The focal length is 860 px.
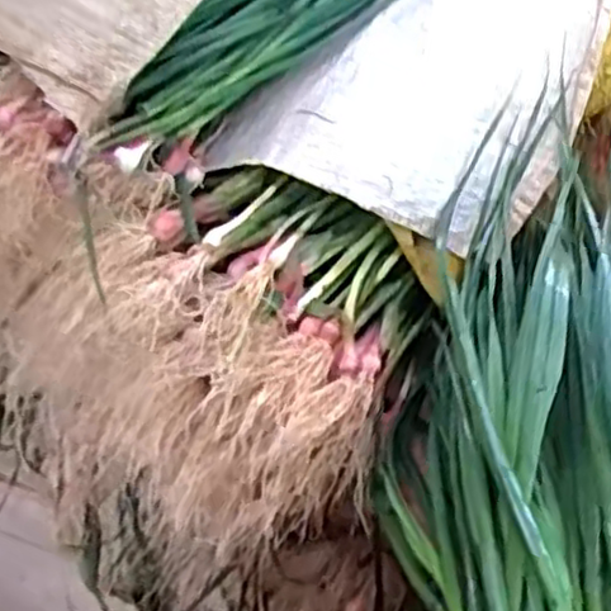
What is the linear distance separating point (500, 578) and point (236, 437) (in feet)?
0.63

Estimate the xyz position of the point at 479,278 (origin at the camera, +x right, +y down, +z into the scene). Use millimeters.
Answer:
(114, -18, 550)

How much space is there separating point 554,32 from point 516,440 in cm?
33.5

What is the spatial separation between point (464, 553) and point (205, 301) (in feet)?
0.68

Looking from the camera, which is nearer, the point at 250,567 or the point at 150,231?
the point at 150,231

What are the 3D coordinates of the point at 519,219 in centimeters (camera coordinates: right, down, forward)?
(14.8, -5.9, 57.5)

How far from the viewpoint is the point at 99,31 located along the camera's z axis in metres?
0.50

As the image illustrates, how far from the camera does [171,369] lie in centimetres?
53.6

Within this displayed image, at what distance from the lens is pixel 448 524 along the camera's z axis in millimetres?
445

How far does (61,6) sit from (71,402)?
0.807ft

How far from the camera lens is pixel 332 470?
0.54 m

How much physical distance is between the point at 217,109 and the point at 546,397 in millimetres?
293

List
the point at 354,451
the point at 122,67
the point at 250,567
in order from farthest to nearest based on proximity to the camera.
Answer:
the point at 250,567, the point at 354,451, the point at 122,67

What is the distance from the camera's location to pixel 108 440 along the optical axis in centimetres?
56.4

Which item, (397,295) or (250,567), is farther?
(250,567)

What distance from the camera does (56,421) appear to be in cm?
60.7

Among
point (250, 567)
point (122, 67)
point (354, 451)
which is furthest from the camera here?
point (250, 567)

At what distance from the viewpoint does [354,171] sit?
1.779 ft

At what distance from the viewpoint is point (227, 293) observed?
52.2 cm

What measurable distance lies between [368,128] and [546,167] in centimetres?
13.3

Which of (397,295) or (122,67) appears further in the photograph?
(397,295)

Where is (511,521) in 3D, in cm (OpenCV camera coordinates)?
(9.6, 10.1, 39.2)

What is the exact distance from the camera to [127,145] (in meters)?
0.53
